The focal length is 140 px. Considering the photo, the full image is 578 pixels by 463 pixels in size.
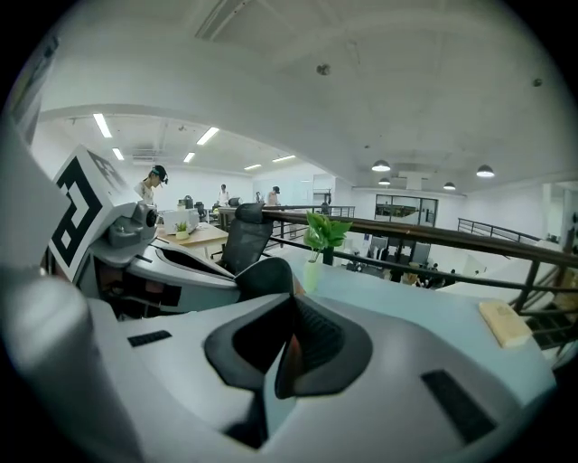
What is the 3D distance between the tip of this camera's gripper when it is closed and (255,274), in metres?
0.042

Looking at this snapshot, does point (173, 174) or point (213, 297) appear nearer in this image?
point (213, 297)

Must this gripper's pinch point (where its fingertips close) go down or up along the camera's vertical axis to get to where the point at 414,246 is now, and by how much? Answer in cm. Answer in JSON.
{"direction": "down", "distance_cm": 80.8}

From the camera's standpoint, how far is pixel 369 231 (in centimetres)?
65.3

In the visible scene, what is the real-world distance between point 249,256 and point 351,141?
430.8cm

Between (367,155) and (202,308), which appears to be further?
(367,155)

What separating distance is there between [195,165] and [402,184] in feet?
29.581

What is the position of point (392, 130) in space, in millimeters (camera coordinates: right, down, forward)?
(2642, -2555, 2646)

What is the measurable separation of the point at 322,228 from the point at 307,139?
3101 millimetres

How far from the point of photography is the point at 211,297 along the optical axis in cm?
9.3

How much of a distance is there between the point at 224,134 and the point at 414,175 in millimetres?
7128

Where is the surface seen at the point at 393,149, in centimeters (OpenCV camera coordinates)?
(328.6, -253.1, 346.3)

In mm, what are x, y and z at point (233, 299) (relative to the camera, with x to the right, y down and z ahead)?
(-53, 65, 109)

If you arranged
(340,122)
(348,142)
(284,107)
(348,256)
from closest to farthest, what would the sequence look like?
(348,256) → (284,107) → (340,122) → (348,142)

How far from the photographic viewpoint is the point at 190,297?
0.264 feet

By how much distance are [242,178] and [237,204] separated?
4.660 m

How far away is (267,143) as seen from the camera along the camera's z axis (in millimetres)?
2280

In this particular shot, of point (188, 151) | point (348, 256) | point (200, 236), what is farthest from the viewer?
point (188, 151)

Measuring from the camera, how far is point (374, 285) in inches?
19.82

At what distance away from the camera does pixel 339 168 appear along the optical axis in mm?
4224

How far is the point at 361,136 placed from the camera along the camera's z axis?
10.345ft

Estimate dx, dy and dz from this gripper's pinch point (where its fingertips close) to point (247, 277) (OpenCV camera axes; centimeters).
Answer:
(-3.8, -0.2, 2.4)

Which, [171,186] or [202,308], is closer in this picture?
[202,308]

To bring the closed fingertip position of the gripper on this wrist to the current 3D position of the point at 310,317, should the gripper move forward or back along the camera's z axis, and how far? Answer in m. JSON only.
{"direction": "back", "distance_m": 0.022}

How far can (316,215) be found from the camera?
42.9 cm

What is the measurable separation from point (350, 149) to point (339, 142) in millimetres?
598

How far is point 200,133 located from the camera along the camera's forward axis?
326.2 centimetres
